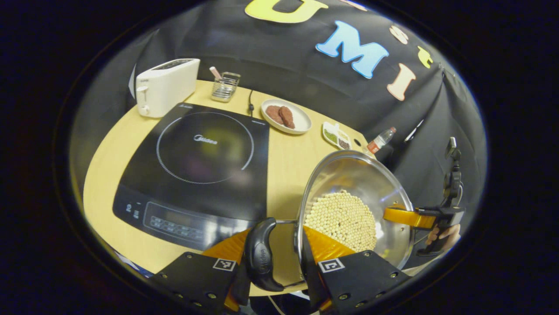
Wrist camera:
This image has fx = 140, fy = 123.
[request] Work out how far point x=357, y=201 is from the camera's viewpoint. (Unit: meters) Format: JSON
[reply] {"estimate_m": 0.234}
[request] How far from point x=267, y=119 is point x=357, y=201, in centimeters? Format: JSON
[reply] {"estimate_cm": 38.2}
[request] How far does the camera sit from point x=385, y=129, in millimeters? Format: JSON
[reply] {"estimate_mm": 827}
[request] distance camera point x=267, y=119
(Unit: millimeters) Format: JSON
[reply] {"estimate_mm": 450}
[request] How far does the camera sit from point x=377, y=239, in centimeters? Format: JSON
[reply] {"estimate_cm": 18.3}
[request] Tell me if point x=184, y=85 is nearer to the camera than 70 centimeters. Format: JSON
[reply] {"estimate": true}
